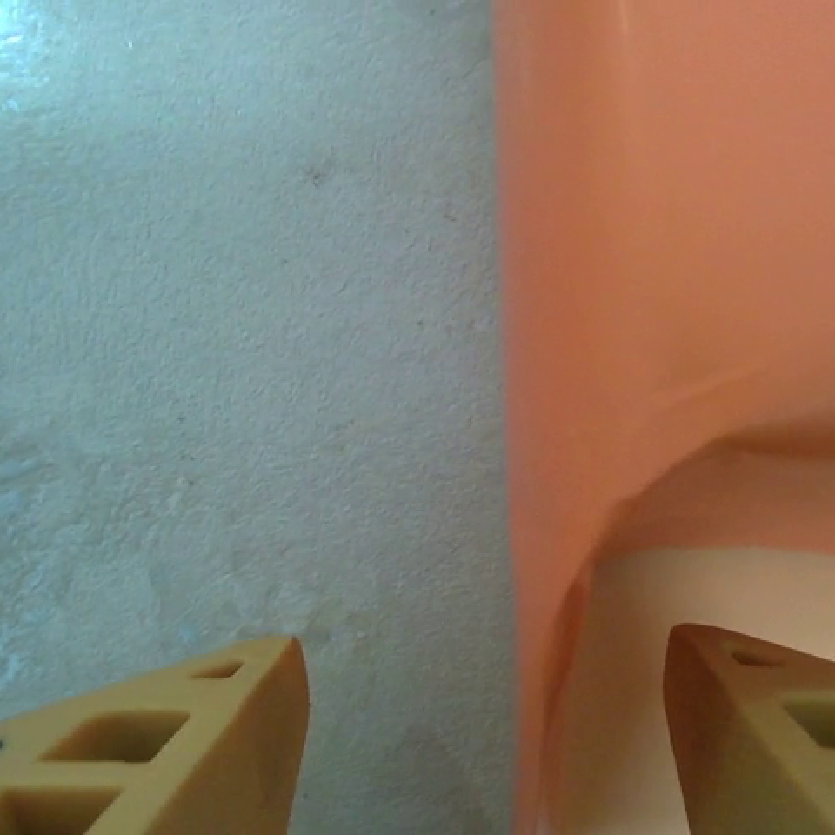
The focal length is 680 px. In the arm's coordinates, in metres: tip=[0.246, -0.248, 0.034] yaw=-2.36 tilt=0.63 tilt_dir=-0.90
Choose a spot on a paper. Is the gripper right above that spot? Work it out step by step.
Paper: at (761, 260)
Going straight down, the gripper lands at: (470, 638)
Gap right in the image ~ 0.049 m
Gap up in the image ~ 0.065 m
Image right, in the arm's axes = (cos(yaw), sin(yaw)) = (cos(-2.36), sin(-2.36)) = (-0.710, -0.704)
Image up, in the arm's axes = (-sin(yaw), cos(yaw)) = (0.704, -0.710)
Move = gap right * image right + gap up * image up = 0.049 * (-0.710, -0.704) + 0.065 * (0.704, -0.710) = (0.011, -0.081) m
Target = tip + move = (0.246, -0.248) + (0.011, -0.081) = (0.257, -0.329) m
Length of the move = sqrt(0.011**2 + (-0.081)**2) = 0.082 m
Lined up (within 0.02 m)? 0.082 >= 0.02, so no
